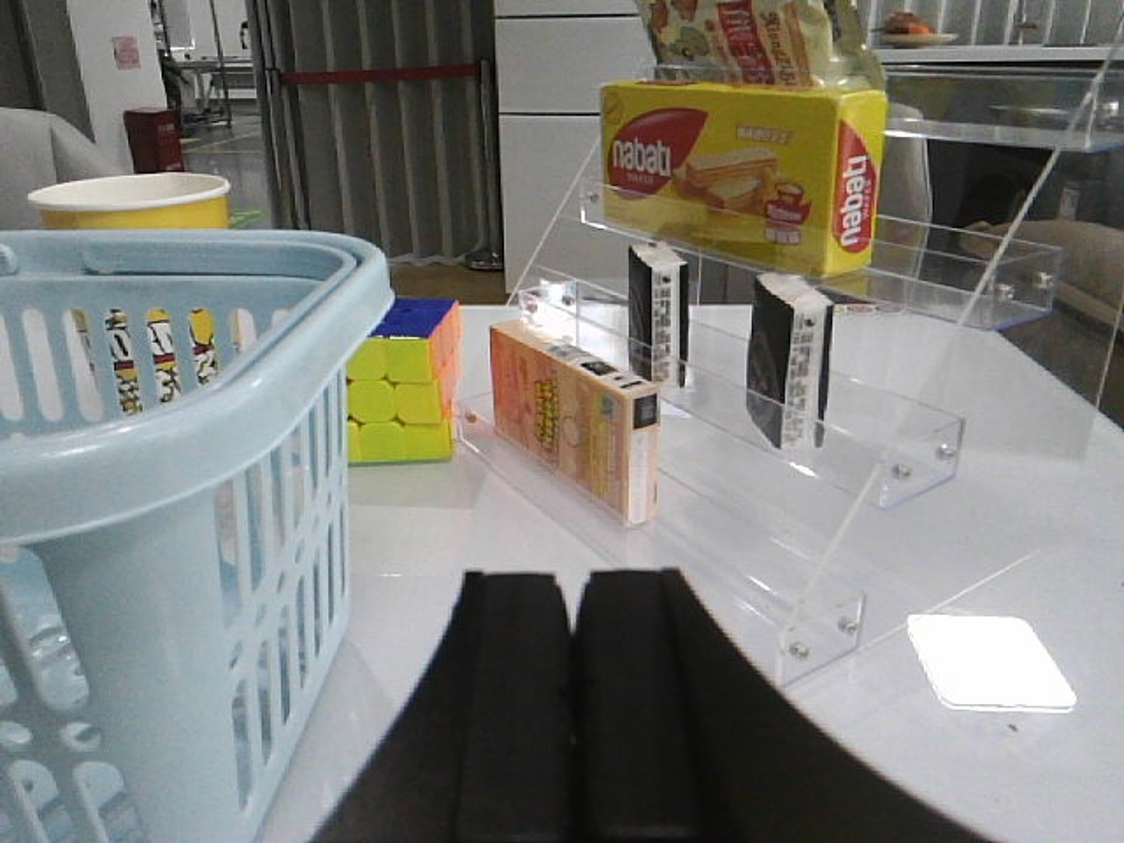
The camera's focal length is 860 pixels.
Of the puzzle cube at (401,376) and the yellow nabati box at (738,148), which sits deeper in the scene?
the puzzle cube
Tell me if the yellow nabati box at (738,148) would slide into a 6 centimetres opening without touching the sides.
no
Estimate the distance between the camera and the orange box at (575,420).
~51.2 centimetres
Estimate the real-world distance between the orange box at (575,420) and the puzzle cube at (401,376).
~12.0 centimetres
